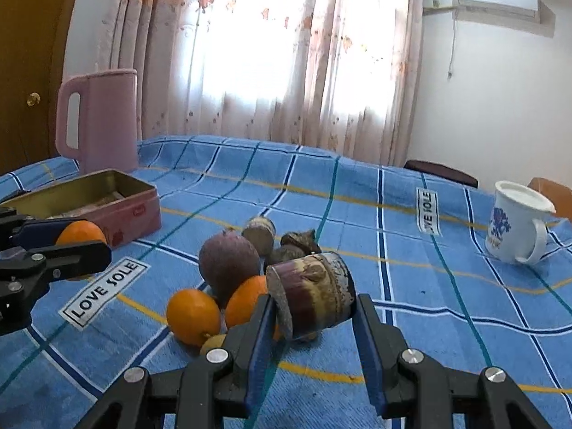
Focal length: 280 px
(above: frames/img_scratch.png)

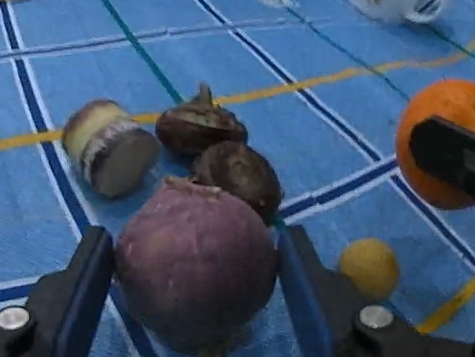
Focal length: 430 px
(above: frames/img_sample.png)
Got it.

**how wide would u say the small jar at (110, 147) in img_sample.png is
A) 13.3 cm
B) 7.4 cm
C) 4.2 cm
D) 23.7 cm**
C) 4.2 cm

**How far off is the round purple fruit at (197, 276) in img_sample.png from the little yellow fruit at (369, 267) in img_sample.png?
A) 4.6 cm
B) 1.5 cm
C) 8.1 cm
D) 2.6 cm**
C) 8.1 cm

